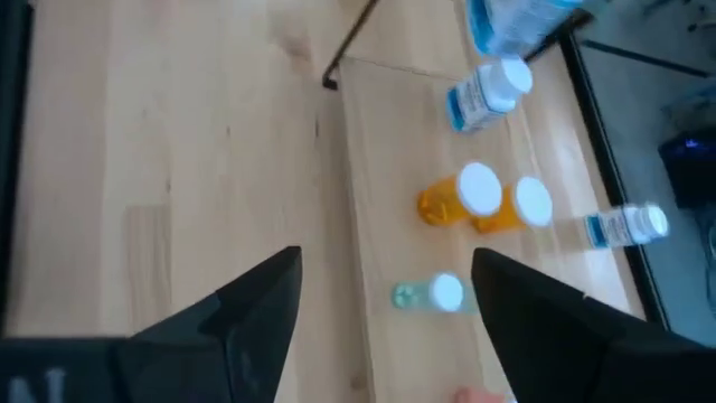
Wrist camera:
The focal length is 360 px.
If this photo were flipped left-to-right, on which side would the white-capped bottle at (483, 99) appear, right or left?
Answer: left
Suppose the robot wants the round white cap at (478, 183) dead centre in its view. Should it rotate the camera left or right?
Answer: right
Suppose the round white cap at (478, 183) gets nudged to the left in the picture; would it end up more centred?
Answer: yes
